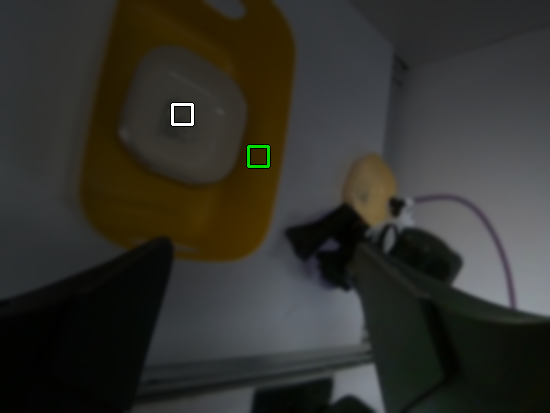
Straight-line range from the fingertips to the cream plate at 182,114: 12.7 inches.
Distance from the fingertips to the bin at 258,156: 11.7 inches.
